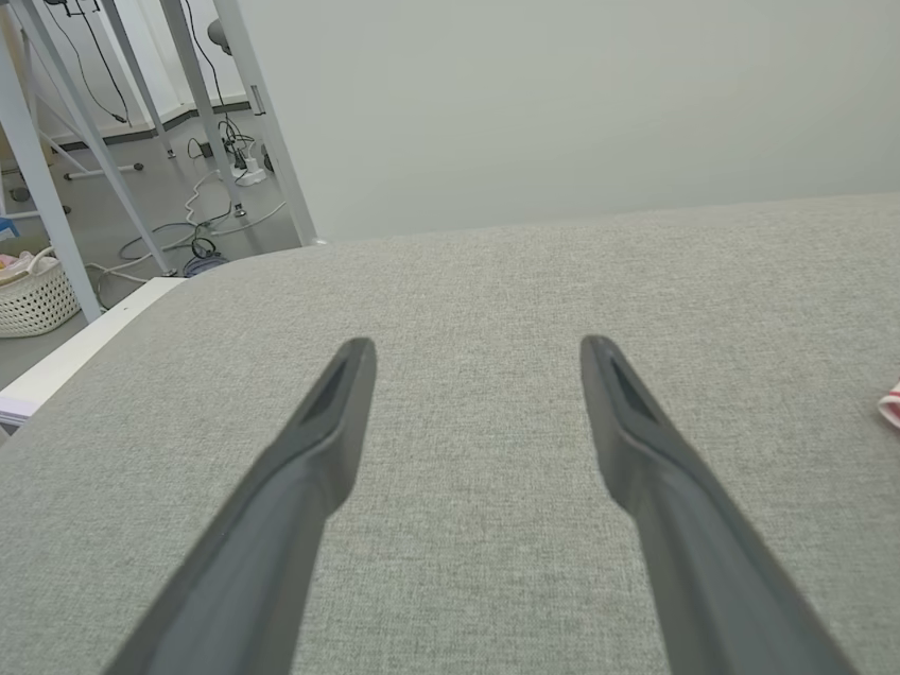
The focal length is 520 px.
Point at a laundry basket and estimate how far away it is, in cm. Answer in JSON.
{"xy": [19, 308], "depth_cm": 113.3}
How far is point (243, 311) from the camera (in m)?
0.383
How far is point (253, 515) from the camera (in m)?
0.065
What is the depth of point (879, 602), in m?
0.158
